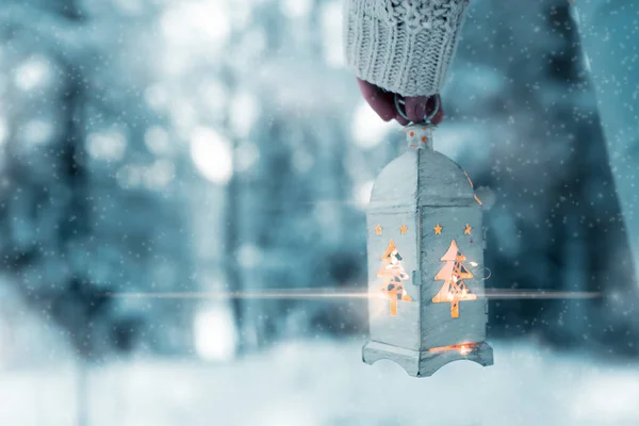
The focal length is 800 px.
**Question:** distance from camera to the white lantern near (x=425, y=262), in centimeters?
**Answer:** 69.1

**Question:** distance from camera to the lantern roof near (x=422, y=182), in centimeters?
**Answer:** 69.6

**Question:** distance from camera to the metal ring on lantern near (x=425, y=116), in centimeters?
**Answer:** 65.2

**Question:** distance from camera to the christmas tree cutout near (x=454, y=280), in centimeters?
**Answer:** 70.9

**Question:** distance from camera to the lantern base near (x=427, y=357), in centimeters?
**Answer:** 69.5

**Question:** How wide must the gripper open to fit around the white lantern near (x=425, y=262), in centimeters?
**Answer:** 10.0

